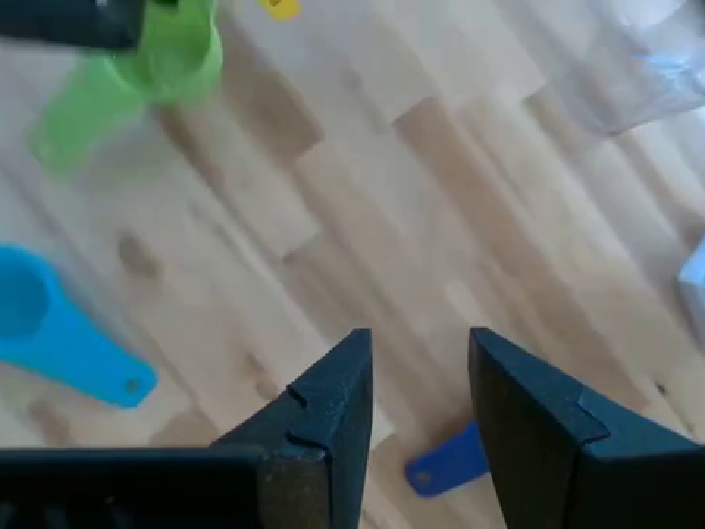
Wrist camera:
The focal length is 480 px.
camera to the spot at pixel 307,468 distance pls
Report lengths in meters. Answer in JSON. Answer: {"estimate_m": 0.05}
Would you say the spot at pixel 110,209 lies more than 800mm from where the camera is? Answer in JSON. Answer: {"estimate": false}
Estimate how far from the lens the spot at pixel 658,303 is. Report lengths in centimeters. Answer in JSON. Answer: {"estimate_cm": 36}
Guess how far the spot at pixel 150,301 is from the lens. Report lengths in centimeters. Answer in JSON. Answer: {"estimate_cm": 32}
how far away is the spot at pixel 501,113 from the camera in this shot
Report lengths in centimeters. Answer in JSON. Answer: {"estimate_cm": 35}
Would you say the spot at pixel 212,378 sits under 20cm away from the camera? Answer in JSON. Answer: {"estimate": false}
